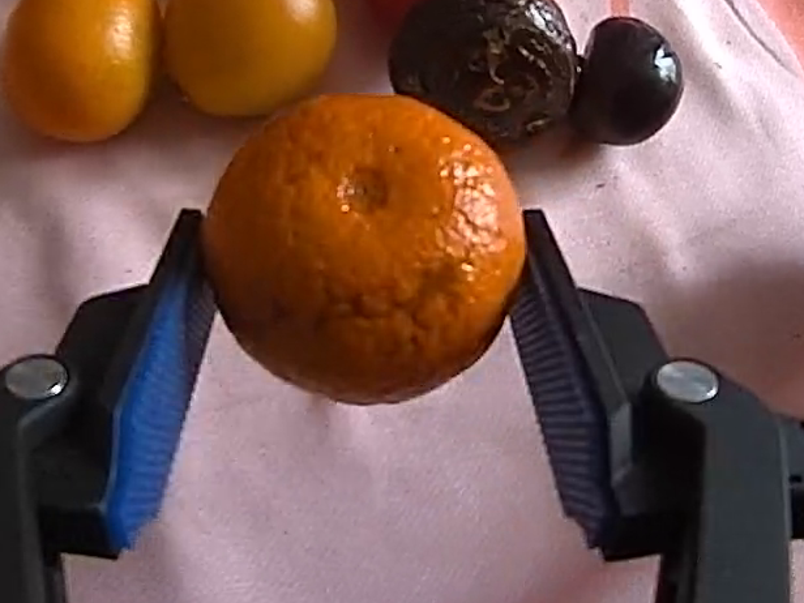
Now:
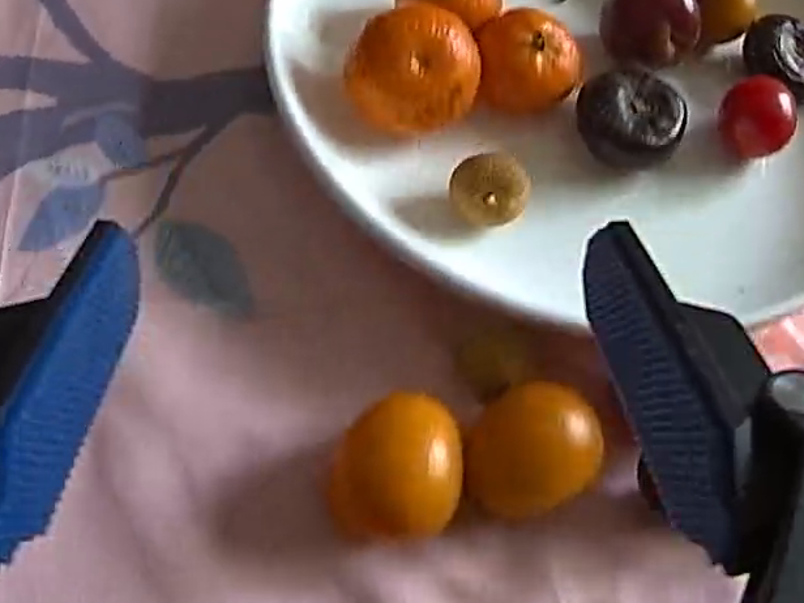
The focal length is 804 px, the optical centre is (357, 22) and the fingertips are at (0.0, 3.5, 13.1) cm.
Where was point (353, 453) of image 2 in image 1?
[23, 30]
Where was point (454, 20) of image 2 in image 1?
out of view
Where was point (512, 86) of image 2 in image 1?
out of view
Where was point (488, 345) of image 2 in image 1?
out of view
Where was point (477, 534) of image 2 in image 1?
[184, 141]
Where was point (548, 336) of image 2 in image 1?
out of view
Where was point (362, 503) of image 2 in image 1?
[36, 93]
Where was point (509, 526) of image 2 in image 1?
[222, 129]
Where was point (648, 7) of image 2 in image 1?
out of view
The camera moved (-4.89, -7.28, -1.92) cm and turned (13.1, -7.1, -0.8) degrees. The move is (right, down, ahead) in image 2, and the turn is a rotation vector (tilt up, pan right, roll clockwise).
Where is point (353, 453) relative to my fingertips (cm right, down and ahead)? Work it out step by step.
In image 1: (23, 30)
Lens distortion: too large to triangulate
Depth ≈ 17.7 cm
Right of the camera ≈ -0.1 cm
Down from the camera ≈ 10.6 cm
From the fingertips = (right, down, depth) - fingertips = (-0.1, 10.6, 17.7) - (0.0, 3.5, 13.1) = (-0.1, 7.1, 4.6) cm
Is that point where the fingertips would close? no
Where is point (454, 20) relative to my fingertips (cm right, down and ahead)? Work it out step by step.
In image 1: out of view, so can't triangulate
Depth ≈ 27.2 cm
Right of the camera = (x - centre x) × depth / focal length = (454 - 357) × 27.2 / 804 = 3.3 cm
Down from the camera = (y - centre y) × depth / focal length = (20 - 22) × 27.2 / 804 = -0.1 cm
From the fingertips = (right, down, depth) - fingertips = (3.3, -0.1, 27.2) - (0.0, 3.5, 13.1) = (3.3, -3.6, 14.1) cm
Is that point where the fingertips would close? no
